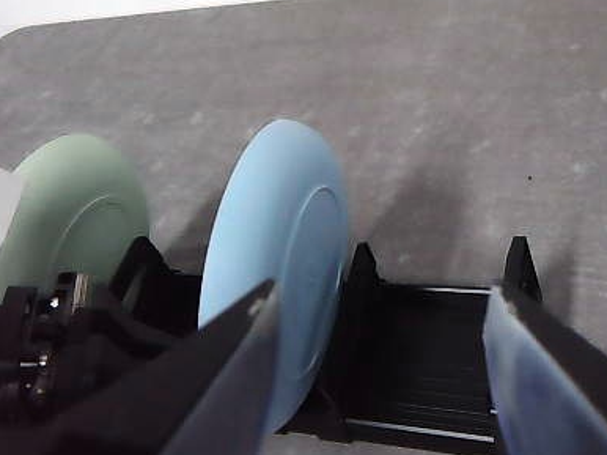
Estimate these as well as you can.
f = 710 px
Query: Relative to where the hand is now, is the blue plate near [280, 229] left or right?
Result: I'd say left.
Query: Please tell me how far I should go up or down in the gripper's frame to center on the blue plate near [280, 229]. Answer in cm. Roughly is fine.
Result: The gripper should go 9cm down.
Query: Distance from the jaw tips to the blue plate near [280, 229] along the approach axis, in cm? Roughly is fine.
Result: 21cm along the approach axis.
